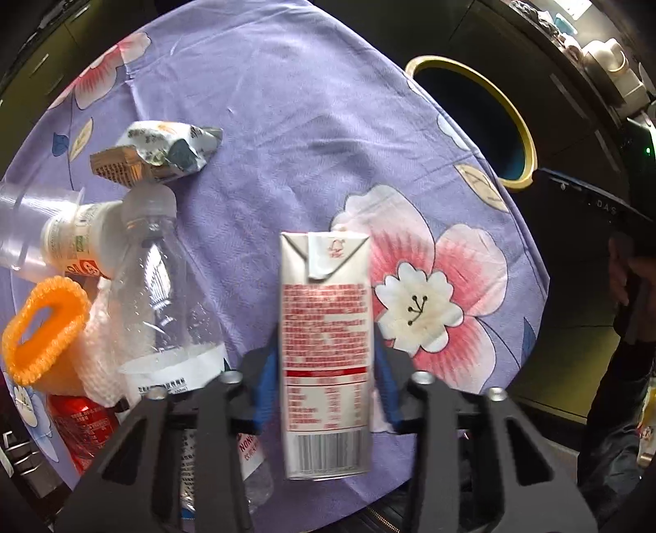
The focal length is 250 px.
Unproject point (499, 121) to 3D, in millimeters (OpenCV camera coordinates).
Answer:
(289, -245, 292)

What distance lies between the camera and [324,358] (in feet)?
0.311

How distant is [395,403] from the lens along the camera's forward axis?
0.238 ft

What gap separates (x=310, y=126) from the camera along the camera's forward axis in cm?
15.9

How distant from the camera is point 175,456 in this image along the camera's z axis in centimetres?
5.0

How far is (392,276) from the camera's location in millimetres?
153

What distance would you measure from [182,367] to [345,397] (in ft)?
0.225

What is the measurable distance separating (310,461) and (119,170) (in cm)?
15.8

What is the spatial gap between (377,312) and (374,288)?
15 mm

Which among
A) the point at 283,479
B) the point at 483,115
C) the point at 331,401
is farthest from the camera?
the point at 483,115

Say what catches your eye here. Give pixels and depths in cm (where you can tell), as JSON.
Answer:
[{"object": "red can", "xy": [78, 422]}, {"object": "orange foam net", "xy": [41, 328]}, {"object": "clear cup", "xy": [24, 221]}, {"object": "crumpled wrapper", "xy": [163, 148], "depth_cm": 8.8}, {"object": "bin", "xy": [521, 135], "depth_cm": 26.5}, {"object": "clear plastic bottle", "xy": [163, 295]}]

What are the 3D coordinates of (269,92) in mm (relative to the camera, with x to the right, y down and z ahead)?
(-44, -138, 159)

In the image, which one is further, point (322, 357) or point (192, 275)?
point (192, 275)

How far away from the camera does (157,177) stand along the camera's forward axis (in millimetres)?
97

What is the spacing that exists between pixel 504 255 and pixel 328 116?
17.5cm

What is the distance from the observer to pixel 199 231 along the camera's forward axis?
0.465ft

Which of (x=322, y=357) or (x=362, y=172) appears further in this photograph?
(x=362, y=172)

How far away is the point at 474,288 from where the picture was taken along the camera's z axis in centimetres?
16.0
